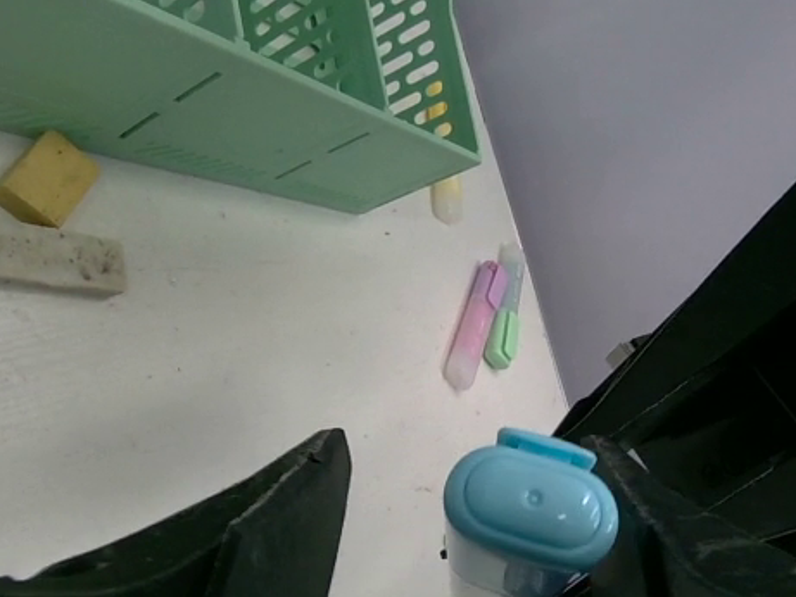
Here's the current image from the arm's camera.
To blur out the yellow block at (47, 178) for privacy, which half of the image can stay sharp, left or right? -> right
Reading the scene right to left like a line of text, which comes first, the green marker at (501, 313) or the yellow block at (47, 178)? -> the green marker
From the camera's viewpoint, on which side of the green marker at (501, 313) is the eraser located: left or right? -> left
With y measured upward from the image's bottom edge, which of the yellow block at (47, 178) or the pink marker at (467, 321) comes first when sorting by y ascending? -> the pink marker
Moving at the same steady speed straight from the camera, which could the gripper reach first, the eraser or the green marker at (501, 313)? -> the eraser
Were the photo printed and hung upside down on a wall, which of the yellow block at (47, 178) or the green marker at (501, 313) would be seen nearer the floor? -> the yellow block
